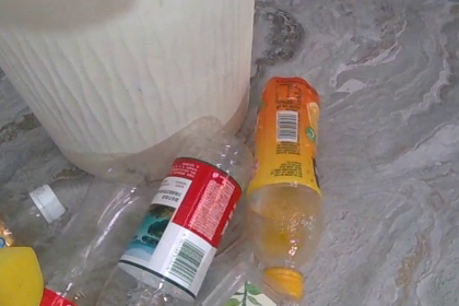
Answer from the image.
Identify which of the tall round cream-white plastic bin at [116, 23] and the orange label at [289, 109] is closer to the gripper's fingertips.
The tall round cream-white plastic bin

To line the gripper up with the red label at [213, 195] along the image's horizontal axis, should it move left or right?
Left

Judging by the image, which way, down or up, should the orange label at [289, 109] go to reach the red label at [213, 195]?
Down

